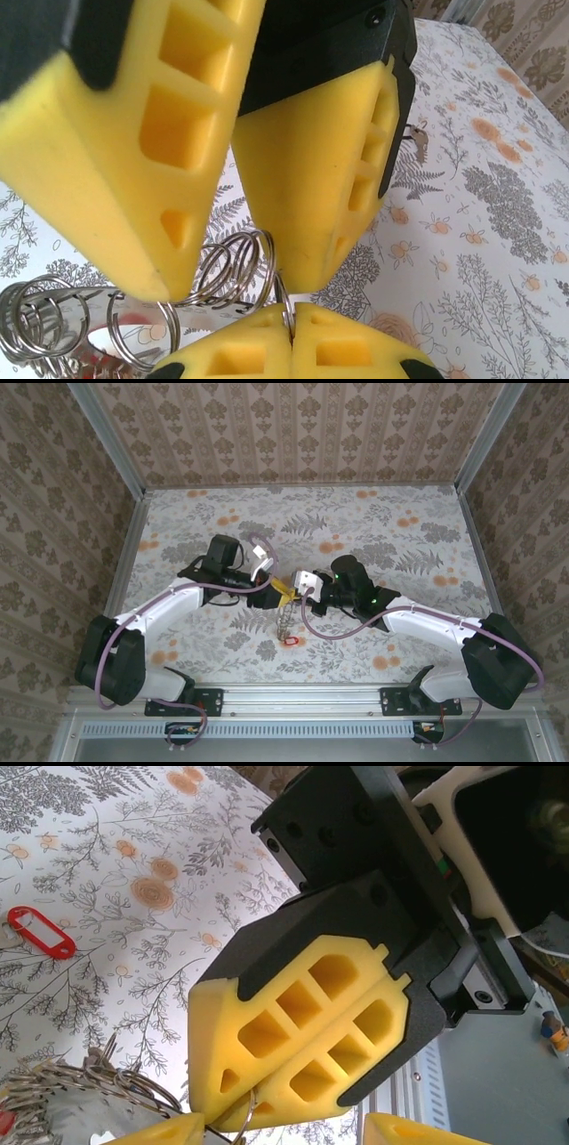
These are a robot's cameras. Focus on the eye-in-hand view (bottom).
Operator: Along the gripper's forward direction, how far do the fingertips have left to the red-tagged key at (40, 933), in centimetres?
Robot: approximately 18.8 cm
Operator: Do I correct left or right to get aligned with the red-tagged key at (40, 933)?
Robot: left
